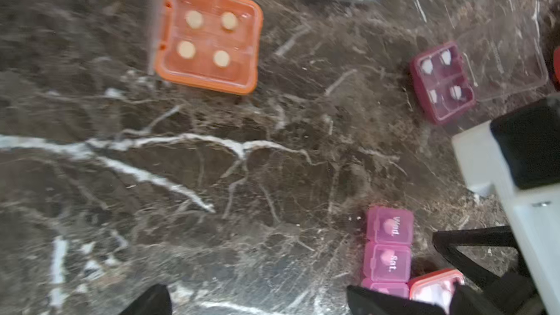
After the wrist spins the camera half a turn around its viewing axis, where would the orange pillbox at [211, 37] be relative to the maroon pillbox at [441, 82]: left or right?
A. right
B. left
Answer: A.
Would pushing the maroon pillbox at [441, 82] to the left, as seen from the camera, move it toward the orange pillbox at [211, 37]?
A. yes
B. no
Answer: A.
